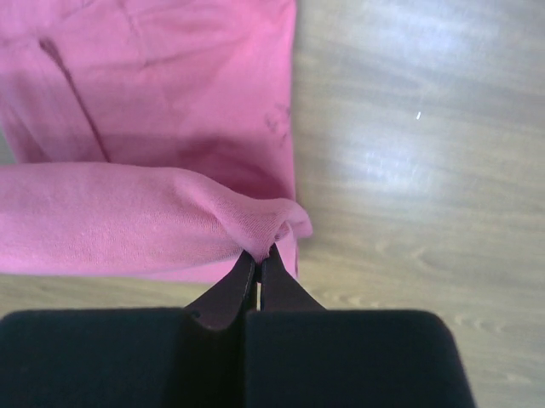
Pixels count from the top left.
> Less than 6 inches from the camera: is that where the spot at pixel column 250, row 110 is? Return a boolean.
False
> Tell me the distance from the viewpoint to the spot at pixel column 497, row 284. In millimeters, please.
317 millimeters.
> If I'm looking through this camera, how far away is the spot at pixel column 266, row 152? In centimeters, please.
25.8 centimeters.
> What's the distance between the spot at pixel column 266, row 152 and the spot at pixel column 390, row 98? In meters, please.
0.097 meters.
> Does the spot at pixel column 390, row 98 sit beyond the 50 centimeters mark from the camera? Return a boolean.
False
